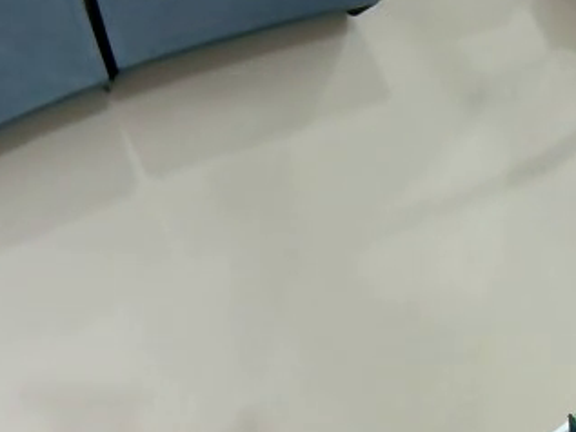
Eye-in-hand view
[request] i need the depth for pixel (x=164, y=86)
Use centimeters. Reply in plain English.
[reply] I'd say 51.4 cm.
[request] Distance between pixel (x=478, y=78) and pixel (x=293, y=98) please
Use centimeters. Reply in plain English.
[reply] I'd say 18.0 cm.
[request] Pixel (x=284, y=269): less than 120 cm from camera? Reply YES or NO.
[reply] YES.
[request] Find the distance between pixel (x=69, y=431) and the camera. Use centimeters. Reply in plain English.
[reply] Depth: 43.3 cm.
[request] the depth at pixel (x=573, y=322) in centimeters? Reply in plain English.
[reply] Looks like 54.2 cm.
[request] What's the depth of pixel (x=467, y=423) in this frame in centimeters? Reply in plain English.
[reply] I'd say 49.8 cm.
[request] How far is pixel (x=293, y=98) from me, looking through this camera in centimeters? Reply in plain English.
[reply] I'd say 53.6 cm.
